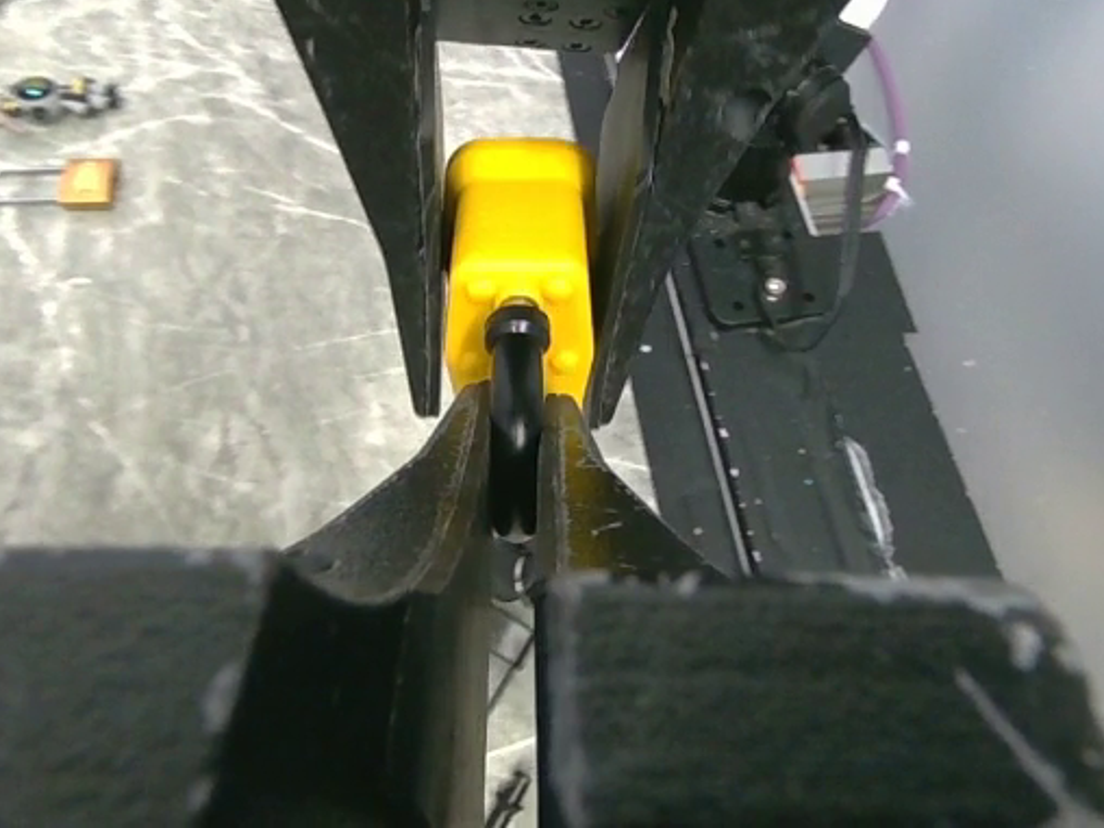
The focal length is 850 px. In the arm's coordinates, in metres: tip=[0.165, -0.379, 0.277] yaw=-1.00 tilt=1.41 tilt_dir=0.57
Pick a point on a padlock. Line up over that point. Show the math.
Padlock: pixel (90, 181)
Where the gripper would land: (528, 412)
Offset right in the picture ≈ -0.249 m
Offset up in the picture ≈ 0.231 m
Picture right, in the arm's axes = (cos(yaw), sin(yaw)) = (cos(-1.00), sin(-1.00)) = (0.540, -0.841)
Picture up, in the arm's axes = (-sin(yaw), cos(yaw)) = (0.841, 0.540)
Move = offset right · picture right + offset up · picture up = -0.249 · (0.540, -0.841) + 0.231 · (0.841, 0.540) = (0.060, 0.334) m
New position = tip + move = (0.165, -0.379) + (0.060, 0.334) = (0.225, -0.045) m
Distance to move = √(0.060² + 0.334²) = 0.339 m
Lined up before the move (within 0.02 m)? 0.339 ≥ 0.02, so no
